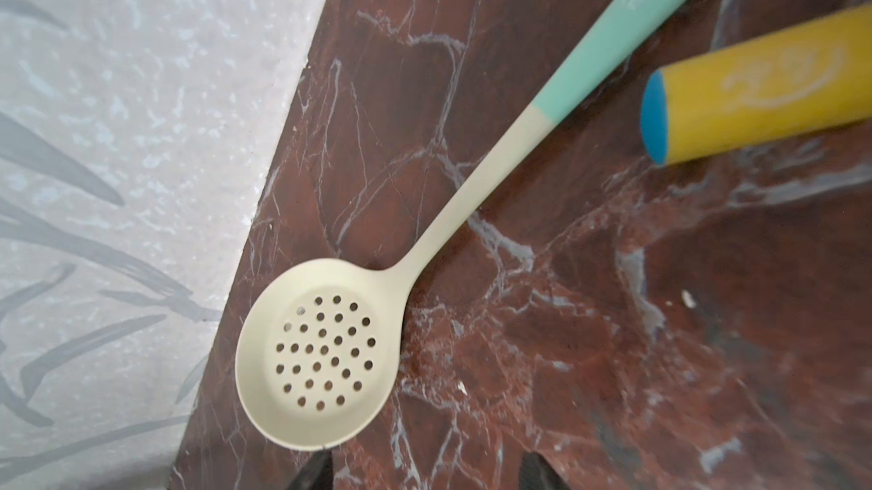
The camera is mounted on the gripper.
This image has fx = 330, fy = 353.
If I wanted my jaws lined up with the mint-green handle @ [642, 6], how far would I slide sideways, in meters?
right by 0.073 meters
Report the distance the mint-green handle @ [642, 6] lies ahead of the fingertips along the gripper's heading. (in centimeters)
approx. 7.4 centimeters
